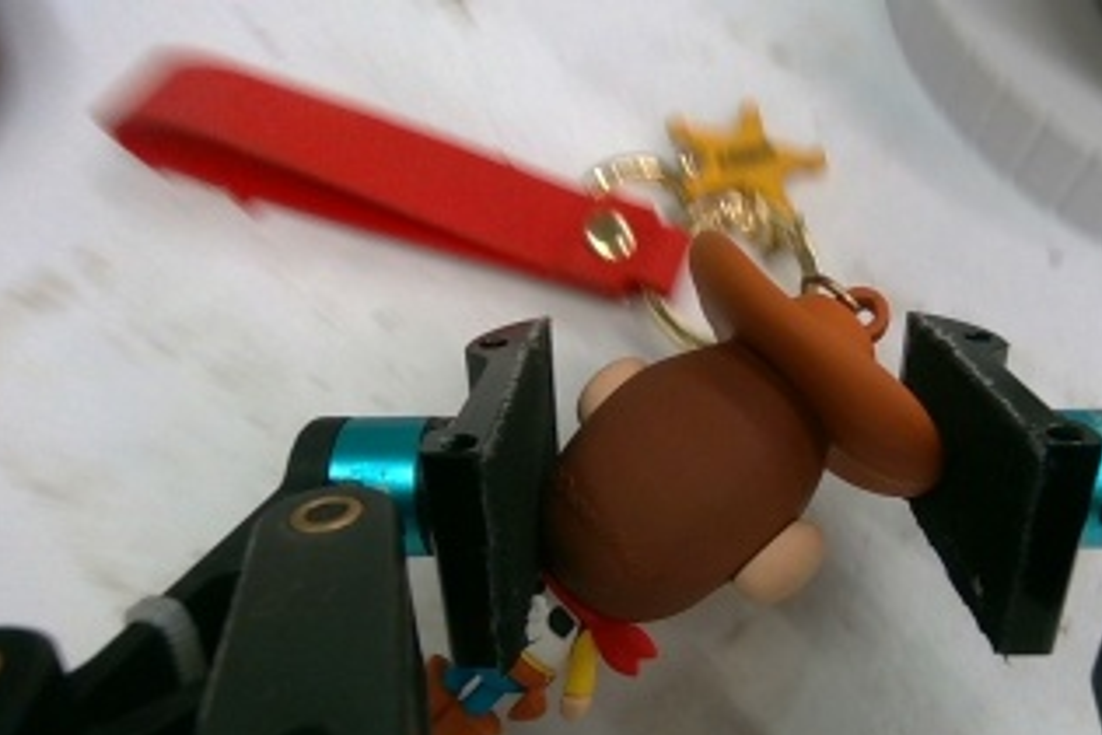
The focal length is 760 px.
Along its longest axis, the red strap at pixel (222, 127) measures 10 cm.
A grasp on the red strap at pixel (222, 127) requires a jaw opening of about 2 cm.
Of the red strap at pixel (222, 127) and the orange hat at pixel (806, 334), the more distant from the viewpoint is the red strap.
